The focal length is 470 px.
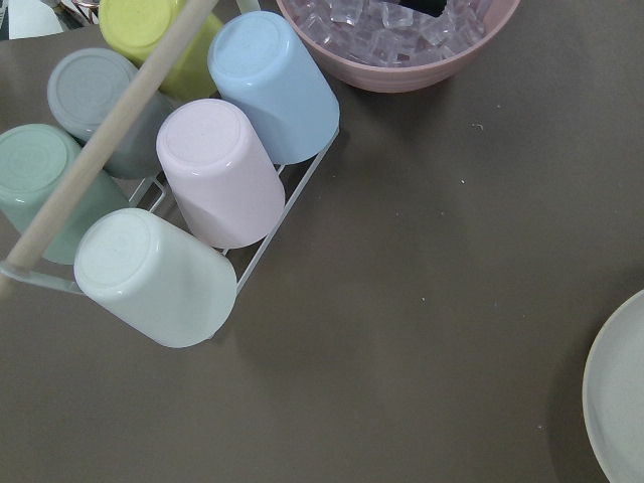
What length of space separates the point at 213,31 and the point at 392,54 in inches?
6.05

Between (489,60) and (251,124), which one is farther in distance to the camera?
(489,60)

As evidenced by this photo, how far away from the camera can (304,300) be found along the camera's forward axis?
405 mm

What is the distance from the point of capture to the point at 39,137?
0.926 feet

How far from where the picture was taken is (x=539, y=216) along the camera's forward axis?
40.4 centimetres

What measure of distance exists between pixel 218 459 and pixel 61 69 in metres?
0.31

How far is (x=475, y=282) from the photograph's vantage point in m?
0.40

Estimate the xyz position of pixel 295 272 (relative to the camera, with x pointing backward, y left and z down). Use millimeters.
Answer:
(-411, 24, 24)

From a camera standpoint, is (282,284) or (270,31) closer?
(270,31)

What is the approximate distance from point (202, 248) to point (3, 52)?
1.210ft

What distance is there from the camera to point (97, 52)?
0.29 meters

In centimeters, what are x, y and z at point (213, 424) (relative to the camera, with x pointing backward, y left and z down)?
(-39.0, 9.0, 15.0)

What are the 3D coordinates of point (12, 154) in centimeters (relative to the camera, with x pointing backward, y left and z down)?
(-27.8, 18.5, -5.4)

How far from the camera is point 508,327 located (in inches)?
15.24

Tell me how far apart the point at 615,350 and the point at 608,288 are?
5.1 centimetres

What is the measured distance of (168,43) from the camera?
0.900 feet

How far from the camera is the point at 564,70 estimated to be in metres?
0.43

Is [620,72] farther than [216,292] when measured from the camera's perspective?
Yes

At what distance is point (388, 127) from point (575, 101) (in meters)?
0.17

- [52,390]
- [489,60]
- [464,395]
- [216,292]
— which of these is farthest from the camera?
[489,60]

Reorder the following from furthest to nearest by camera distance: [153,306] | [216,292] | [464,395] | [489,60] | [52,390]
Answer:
[489,60]
[52,390]
[464,395]
[216,292]
[153,306]

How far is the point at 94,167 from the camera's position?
0.867 ft

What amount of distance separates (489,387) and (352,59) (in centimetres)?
29.4
